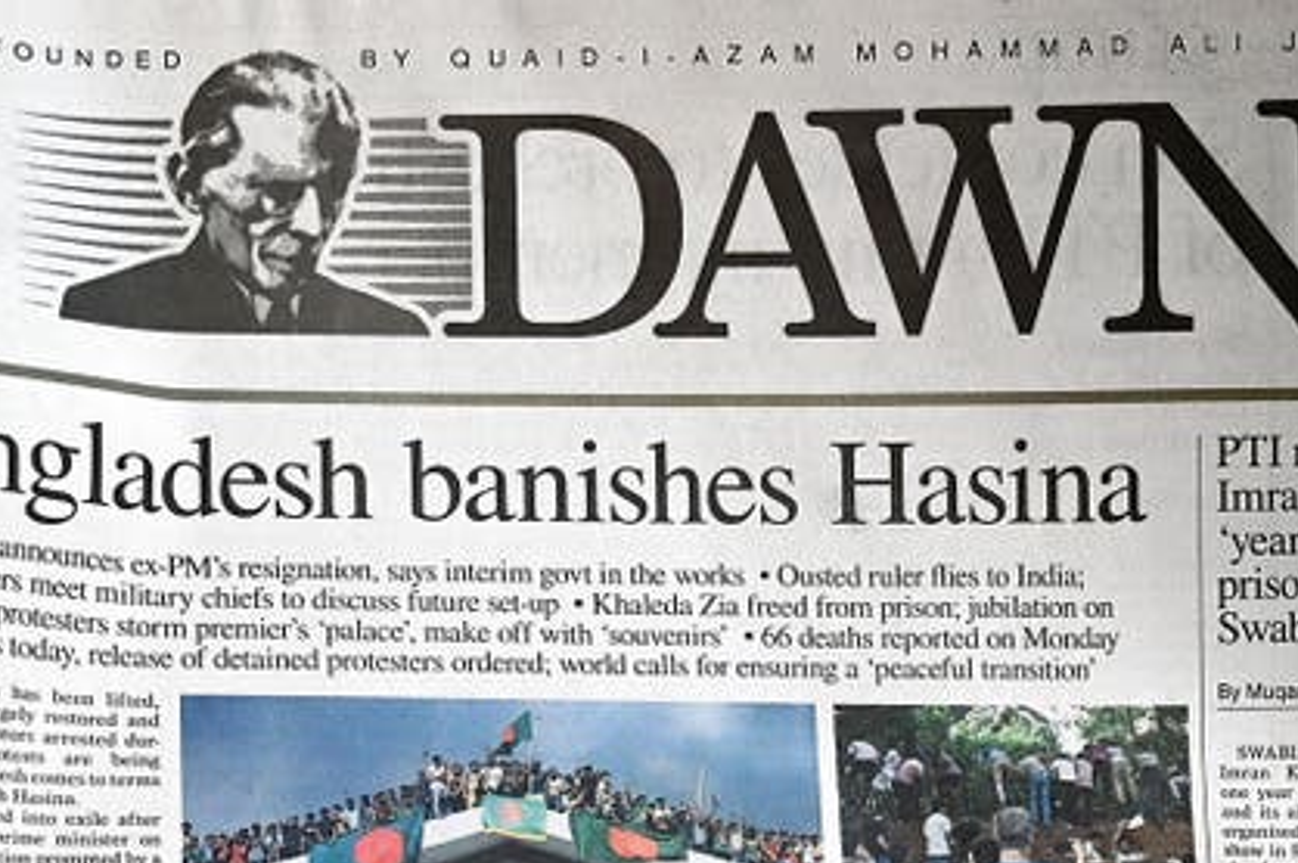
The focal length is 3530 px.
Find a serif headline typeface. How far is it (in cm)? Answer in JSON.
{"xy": [479, 482], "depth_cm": 62.7}
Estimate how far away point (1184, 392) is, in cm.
62.8
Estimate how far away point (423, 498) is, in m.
0.627
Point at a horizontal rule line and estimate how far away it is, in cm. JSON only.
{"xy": [715, 402], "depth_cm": 62.9}
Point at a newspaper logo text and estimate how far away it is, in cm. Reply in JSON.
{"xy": [892, 212], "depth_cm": 62.9}
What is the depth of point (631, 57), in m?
0.630
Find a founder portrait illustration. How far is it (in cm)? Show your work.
Pixel: (253, 215)
Endpoints: (200, 330), (321, 69)
Apparent size = √((321 - 200)² + (330 - 69)²) = 288 px
Real size ≈ 5.1 cm
Depth = focal length × real size / apparent size = 3530 × 5.1 / 288 = 62.5 cm
